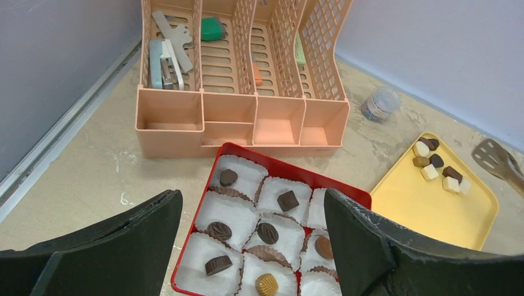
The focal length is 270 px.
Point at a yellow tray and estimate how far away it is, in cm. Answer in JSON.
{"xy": [452, 217], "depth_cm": 52.0}
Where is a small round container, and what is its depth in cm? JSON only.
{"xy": [382, 102], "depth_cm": 54.0}
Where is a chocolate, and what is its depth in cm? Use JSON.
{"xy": [219, 263], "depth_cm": 34.9}
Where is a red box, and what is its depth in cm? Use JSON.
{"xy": [282, 169], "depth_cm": 41.5}
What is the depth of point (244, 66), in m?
0.47
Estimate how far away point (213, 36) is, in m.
0.52
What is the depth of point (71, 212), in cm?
34.0
